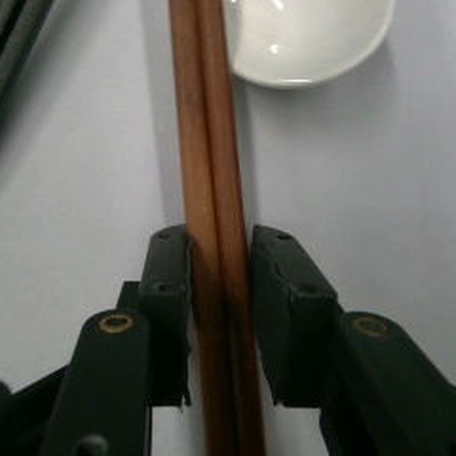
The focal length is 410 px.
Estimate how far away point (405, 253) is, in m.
0.109
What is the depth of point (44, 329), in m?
0.109
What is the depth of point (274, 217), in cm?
11.0
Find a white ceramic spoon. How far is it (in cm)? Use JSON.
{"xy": [301, 40], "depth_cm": 9.5}
